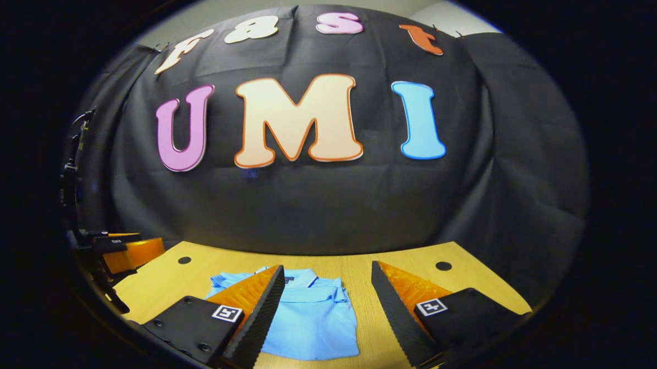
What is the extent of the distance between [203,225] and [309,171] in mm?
421

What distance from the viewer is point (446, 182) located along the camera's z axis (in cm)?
51.2

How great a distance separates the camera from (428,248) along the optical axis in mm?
502

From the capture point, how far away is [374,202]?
0.502 metres

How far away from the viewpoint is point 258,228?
0.497 meters

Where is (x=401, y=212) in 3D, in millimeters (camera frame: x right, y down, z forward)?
(231, 99, 517)

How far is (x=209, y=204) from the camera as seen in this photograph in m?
0.459

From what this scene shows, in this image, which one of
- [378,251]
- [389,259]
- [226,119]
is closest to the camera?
[226,119]

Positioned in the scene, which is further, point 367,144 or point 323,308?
point 367,144

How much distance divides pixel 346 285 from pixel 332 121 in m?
0.491

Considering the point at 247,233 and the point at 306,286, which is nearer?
the point at 306,286

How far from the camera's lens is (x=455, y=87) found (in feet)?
1.590

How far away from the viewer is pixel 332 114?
0.454 meters

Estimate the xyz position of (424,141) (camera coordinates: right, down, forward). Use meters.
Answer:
(0.299, -0.155, 0.483)

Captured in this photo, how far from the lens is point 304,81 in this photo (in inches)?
17.46

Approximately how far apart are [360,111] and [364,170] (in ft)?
0.638

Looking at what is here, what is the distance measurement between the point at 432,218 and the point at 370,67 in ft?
2.065

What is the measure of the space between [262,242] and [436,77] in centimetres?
95.2

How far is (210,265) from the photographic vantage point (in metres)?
0.407

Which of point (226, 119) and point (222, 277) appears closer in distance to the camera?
point (222, 277)

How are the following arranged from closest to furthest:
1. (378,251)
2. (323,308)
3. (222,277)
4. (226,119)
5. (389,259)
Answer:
(323,308) → (222,277) → (226,119) → (389,259) → (378,251)

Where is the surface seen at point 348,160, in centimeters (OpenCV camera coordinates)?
(5.5, -7.4, 47.5)

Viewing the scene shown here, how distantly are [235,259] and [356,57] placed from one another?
872 mm
